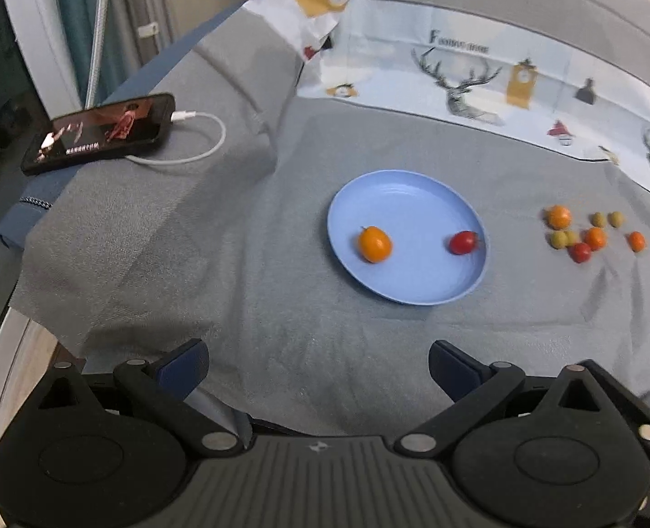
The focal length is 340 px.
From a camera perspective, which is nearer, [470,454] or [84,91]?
[470,454]

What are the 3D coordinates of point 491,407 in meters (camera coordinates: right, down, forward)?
(0.039, 0.034, 0.068)

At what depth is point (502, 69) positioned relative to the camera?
528 millimetres

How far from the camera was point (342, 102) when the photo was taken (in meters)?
0.534

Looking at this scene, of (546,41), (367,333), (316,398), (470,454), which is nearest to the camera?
(470,454)

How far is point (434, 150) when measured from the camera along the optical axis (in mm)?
483

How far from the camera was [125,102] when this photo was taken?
0.249 m

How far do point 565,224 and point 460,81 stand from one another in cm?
36.7

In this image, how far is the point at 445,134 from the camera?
50.7 cm

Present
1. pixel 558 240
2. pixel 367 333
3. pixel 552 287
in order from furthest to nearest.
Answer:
1. pixel 558 240
2. pixel 552 287
3. pixel 367 333

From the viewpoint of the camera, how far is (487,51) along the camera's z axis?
51.1 cm

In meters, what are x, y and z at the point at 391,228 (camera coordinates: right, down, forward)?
(0.078, -0.041, 0.387)

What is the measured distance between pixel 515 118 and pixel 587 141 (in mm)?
185

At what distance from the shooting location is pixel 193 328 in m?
0.247

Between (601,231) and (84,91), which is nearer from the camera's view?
(601,231)

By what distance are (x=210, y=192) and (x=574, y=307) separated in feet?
1.428

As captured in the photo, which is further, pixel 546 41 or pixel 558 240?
pixel 546 41

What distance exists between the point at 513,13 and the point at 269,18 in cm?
45.7

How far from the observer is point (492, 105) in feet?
1.863

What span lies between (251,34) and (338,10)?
24.9 cm

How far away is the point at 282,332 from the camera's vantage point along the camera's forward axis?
0.320 m

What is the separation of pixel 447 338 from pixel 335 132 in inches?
13.36

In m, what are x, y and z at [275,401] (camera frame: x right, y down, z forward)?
(-0.044, 0.123, 0.285)
